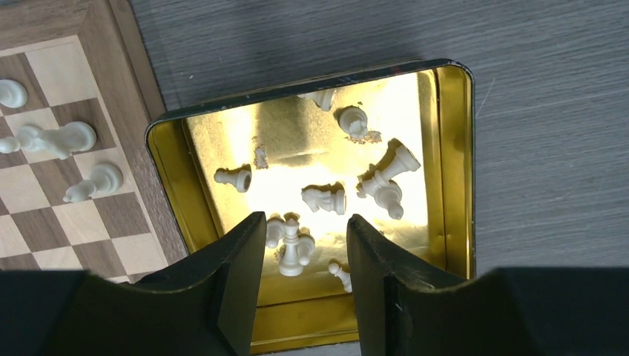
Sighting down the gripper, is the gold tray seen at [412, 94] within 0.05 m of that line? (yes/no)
No.
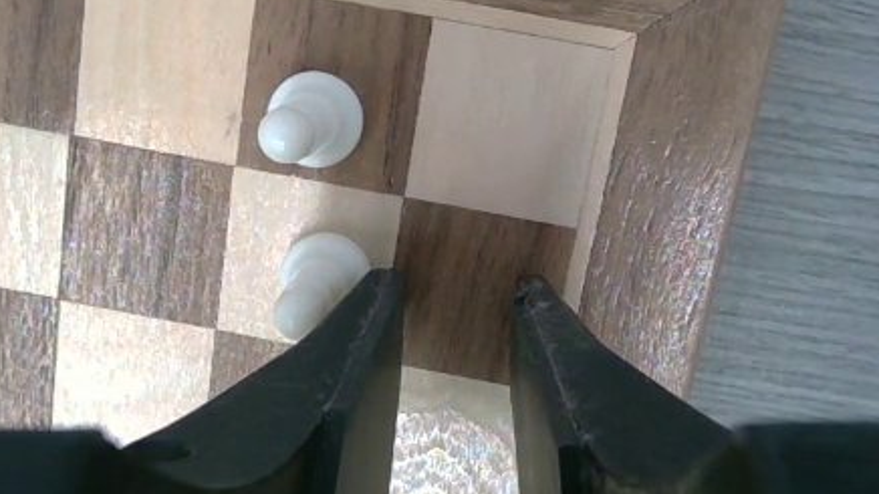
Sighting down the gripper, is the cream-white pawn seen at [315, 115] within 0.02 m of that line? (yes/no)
No.
